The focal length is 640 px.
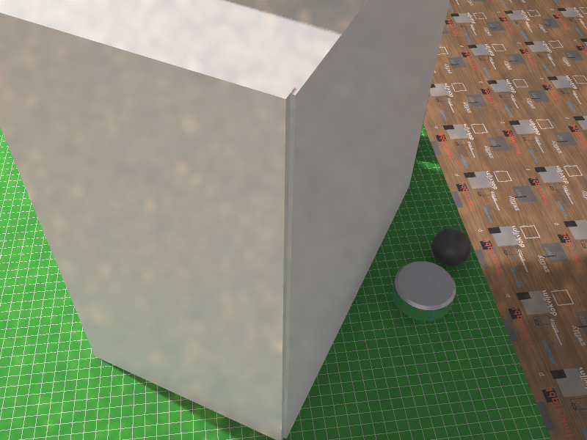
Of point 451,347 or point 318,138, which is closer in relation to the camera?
point 318,138

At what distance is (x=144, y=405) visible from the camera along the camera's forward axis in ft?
2.621

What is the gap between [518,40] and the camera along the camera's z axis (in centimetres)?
249.1

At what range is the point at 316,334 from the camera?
73.2 cm

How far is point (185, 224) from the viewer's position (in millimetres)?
535

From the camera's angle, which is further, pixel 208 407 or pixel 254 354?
pixel 208 407

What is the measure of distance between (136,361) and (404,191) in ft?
1.633

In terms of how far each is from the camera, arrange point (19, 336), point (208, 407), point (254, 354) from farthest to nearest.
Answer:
point (19, 336) → point (208, 407) → point (254, 354)

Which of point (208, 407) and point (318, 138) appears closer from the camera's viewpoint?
point (318, 138)

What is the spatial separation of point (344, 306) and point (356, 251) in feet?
0.323

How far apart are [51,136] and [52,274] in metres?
0.453

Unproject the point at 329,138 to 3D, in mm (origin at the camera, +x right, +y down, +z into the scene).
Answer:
(28, -63, 502)

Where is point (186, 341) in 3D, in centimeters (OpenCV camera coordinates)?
(-11.5, 13.1, 69.1)

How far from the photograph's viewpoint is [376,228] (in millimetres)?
889

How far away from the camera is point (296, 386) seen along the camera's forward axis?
2.359 feet

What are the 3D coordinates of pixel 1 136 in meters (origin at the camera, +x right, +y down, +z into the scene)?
(-0.515, -0.148, 1.132)

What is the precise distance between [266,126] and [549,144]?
1.881m

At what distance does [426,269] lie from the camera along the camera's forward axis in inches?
35.70

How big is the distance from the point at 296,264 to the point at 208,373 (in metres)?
0.252

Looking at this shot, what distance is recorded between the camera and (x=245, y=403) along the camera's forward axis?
2.421 ft

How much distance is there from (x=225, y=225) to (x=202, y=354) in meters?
0.238

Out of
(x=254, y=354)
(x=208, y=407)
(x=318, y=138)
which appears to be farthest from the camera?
(x=208, y=407)

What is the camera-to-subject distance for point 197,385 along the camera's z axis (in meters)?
0.763
